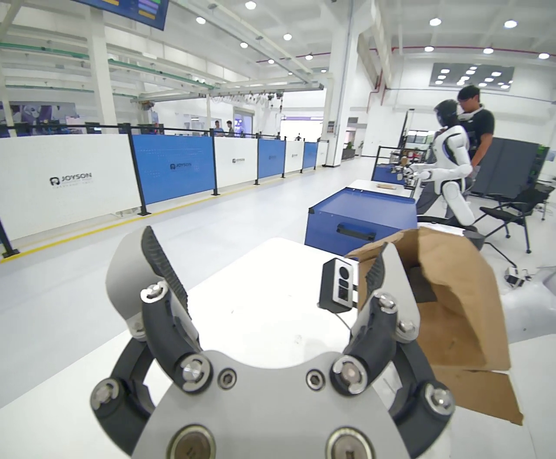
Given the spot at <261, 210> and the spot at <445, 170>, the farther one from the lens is the spot at <261, 210>.
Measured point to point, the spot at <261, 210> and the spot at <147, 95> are 5.1 meters apart.
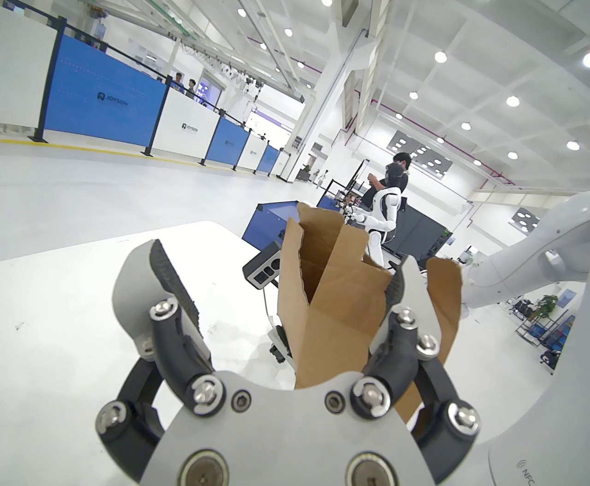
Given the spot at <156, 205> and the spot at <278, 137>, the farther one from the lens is the spot at <278, 137>.
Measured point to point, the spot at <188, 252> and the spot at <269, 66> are 8.1 meters apart.
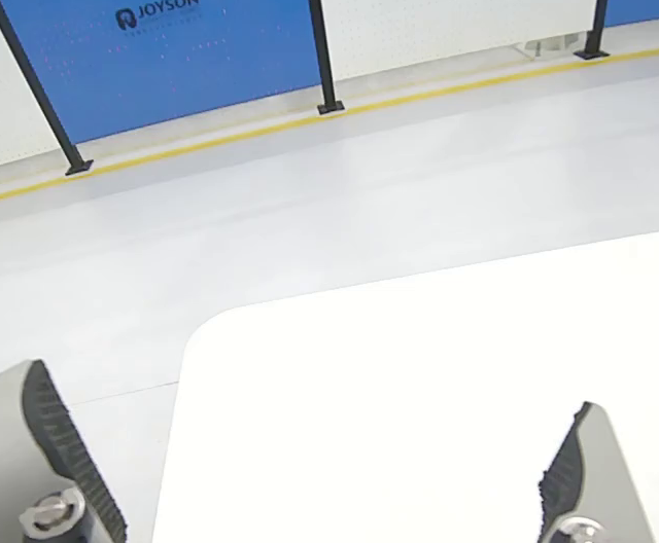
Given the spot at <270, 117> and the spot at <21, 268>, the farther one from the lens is the spot at <270, 117>.
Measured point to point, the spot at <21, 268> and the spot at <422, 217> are 1.7 meters apart.
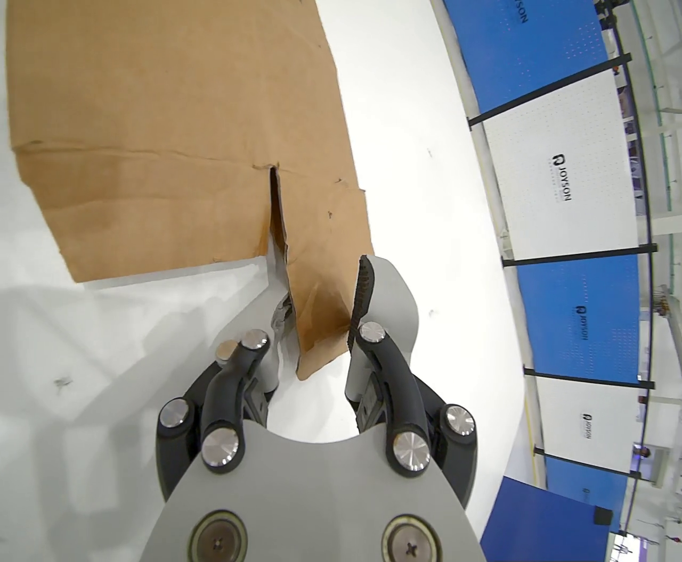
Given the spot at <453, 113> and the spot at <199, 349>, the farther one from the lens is the spot at <453, 113>.
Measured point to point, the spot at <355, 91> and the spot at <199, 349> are 0.2 meters apart.
